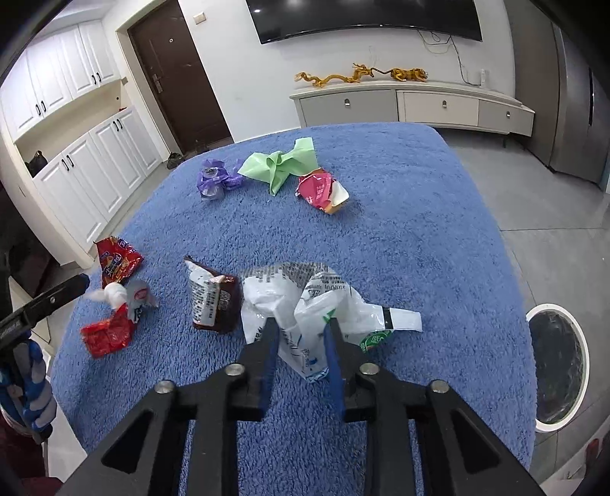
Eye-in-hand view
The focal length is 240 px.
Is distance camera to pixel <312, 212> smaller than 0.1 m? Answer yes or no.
no

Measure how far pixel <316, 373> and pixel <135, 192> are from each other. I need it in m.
2.544 m

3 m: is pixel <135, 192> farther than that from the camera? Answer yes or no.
no

